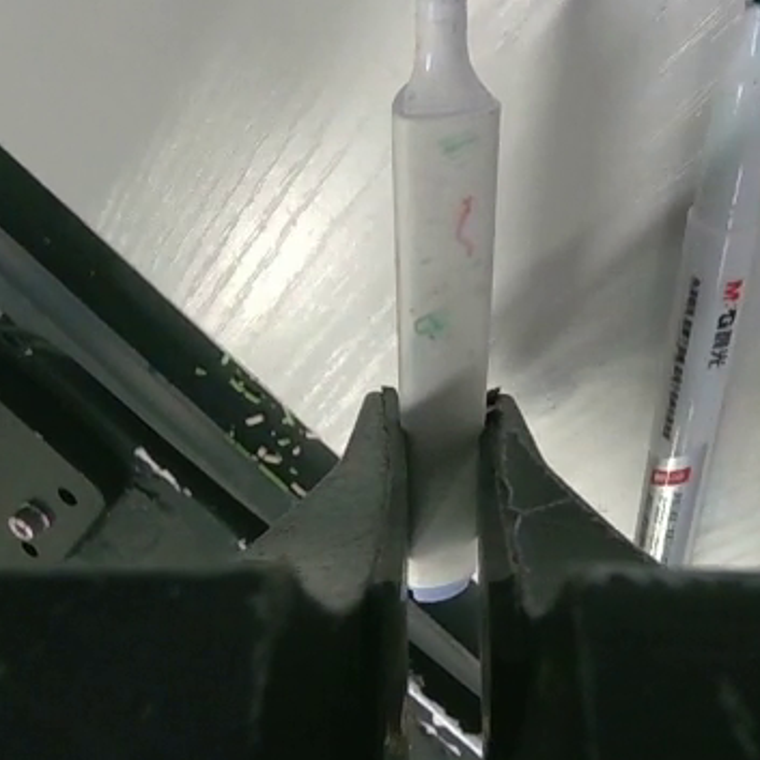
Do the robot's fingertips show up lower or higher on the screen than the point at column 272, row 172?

The robot's fingertips are lower in the image.

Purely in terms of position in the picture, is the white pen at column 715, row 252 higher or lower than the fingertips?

In the picture, the white pen at column 715, row 252 appears higher than the fingertips.

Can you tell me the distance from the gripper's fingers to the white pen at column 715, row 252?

Estimated at 2.1 in.

